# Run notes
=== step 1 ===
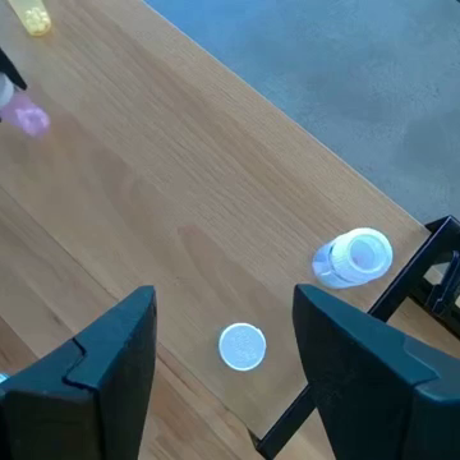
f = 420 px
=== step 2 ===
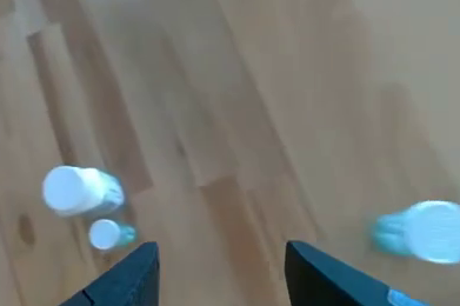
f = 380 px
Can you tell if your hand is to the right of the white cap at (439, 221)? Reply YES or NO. NO
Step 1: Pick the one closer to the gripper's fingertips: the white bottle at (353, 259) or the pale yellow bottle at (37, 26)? The white bottle
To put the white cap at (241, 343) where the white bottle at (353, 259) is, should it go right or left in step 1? Right
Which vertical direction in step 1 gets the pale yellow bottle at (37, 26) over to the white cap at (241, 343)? Down
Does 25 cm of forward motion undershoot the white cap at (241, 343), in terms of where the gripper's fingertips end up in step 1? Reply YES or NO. NO
